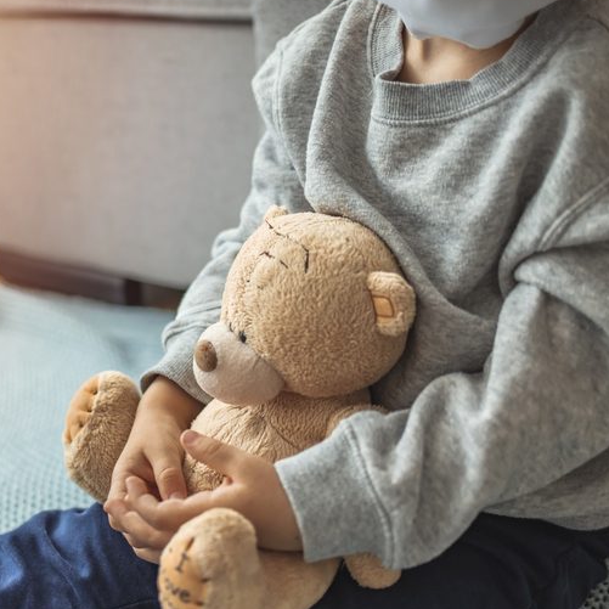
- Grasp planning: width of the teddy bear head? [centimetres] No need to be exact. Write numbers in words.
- Eleven centimetres
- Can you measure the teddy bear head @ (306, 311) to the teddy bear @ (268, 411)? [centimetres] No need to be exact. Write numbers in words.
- Nine centimetres
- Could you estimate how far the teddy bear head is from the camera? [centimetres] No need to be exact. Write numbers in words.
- Ninety-eight centimetres
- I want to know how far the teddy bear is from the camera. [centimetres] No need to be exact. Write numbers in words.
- One hundred four centimetres
